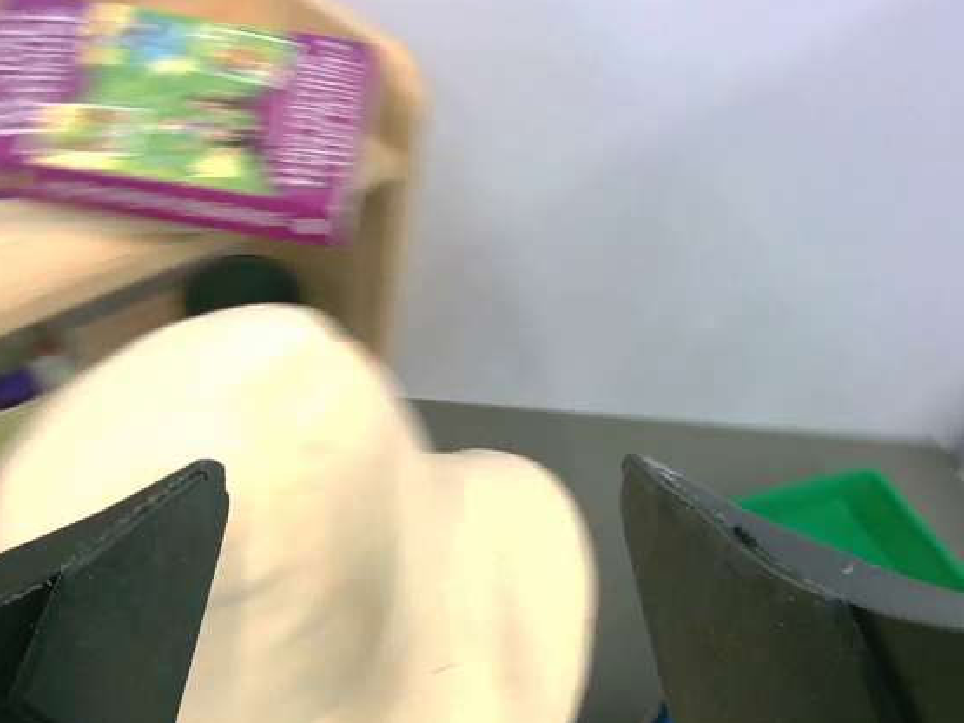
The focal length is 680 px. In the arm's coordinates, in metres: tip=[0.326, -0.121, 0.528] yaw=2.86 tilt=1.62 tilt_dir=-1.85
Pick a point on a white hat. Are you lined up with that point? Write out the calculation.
White hat: at (398, 628)
Going straight down, the gripper lands at: (379, 651)
Error right in the picture ≈ 0.006 m
Error up in the picture ≈ 0.009 m
Picture right, in the arm's axes = (cos(yaw), sin(yaw)) = (cos(2.86), sin(2.86)) = (-0.961, 0.278)
Picture up, in the arm's axes = (-sin(yaw), cos(yaw)) = (-0.278, -0.961)
Move = error right × picture right + error up × picture up = 0.006 × (-0.961, 0.278) + 0.009 × (-0.278, -0.961) = (-0.008, -0.007) m
Target = tip + move = (0.326, -0.121) + (-0.008, -0.007) = (0.318, -0.128) m
Distance to move = √((-0.008)² + (-0.007)²) = 0.011 m
Lined up (within 0.02 m)? 0.011 < 0.02, so yes
